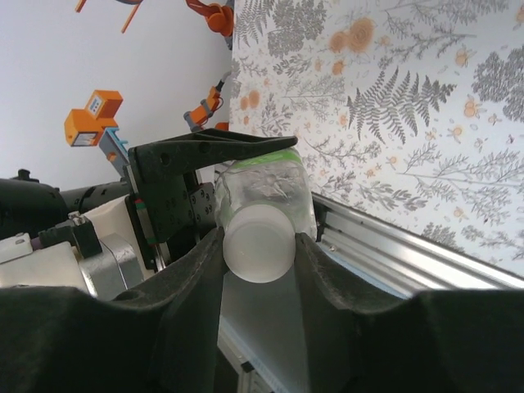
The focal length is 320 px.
**Question:** Euclidean distance to the gripper's fingertips: which is smaller, that of the bright green label at pixel (284,155) or that of the bottle at pixel (254,180)? Name the object.
**Answer:** bottle

**Question:** In camera depth, does carrying the white cap at pixel (259,241) to the bright green label at pixel (284,155) take it farther from the lens or closer to the lens?
**Answer:** farther

**Question:** Which way, up or down in the image, would the bright green label at pixel (284,155) have to slide to end up at the white cap at pixel (259,241)?
**Answer:** down

